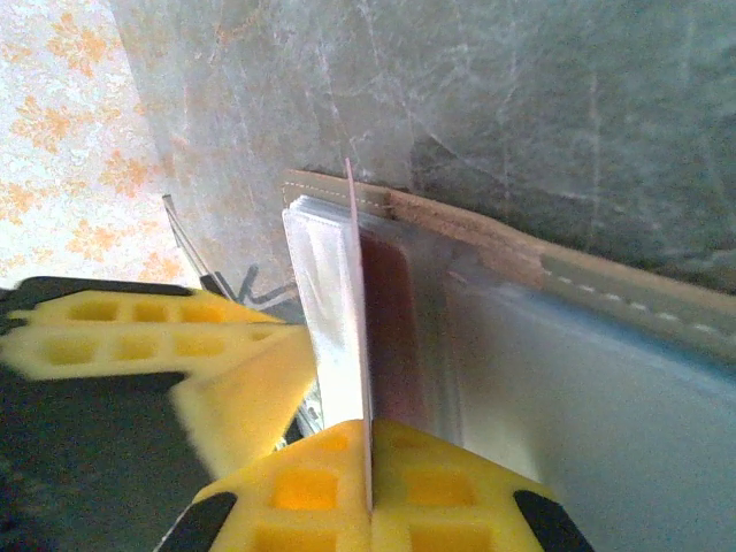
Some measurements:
depth to the spot at 315,192 (cm) = 13.0
camera range to the spot at 110,175 (cm) = 52.6
nearer to lens (the spot at 63,36 / the spot at 116,303) = spot at 116,303
further back: the spot at 64,242 or the spot at 202,468 = spot at 64,242
estimated depth of the spot at 377,179 (cm) = 9.9
